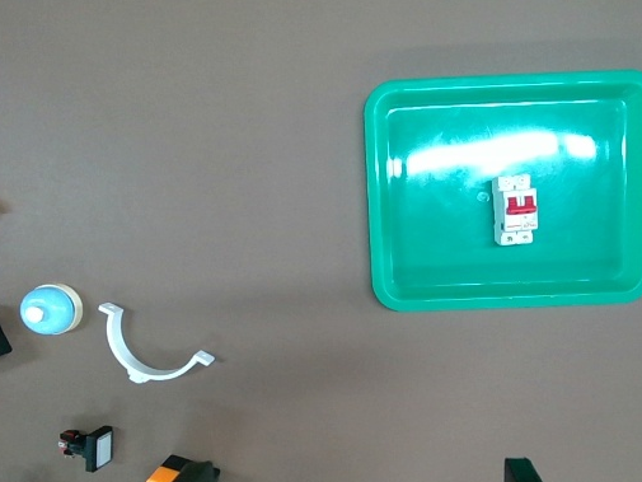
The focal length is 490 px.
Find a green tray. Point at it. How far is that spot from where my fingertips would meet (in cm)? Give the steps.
Where the fingertips would meet: at (359, 468), depth ~ 16.4 cm
Green tray: at (582, 131), depth ~ 57.6 cm
Ahead = object depth - fingertip depth = 57.6 - 16.4 = 41.2 cm
Right of the fingertips ~ 23.5 cm
Down from the fingertips ~ -24.6 cm
Straight-line distance = sqrt(ahead**2 + right**2 + down**2) = sqrt(41.2**2 + 23.5**2 + (-24.6)**2) = 53.4 cm
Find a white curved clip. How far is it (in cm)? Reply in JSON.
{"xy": [139, 370], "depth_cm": 61.8}
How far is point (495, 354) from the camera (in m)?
0.623
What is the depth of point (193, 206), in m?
0.601
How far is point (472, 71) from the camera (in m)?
0.569
